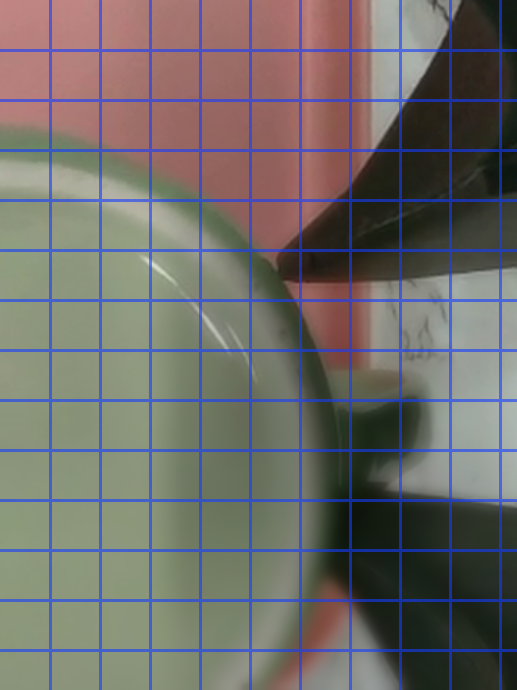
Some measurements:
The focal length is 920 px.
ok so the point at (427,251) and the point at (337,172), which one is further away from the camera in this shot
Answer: The point at (337,172) is further away.
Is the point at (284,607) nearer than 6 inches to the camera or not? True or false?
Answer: True
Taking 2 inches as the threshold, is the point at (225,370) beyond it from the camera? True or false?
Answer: True
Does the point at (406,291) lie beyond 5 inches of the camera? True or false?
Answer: True
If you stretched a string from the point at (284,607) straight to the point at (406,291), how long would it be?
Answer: 4.8 inches or so.
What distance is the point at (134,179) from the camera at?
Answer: It's 4.0 inches away.
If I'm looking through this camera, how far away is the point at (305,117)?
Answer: The point at (305,117) sits about 8.0 inches away.
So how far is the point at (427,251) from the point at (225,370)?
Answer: approx 1.0 inches
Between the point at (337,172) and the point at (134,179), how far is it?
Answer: I'd say 4.3 inches.
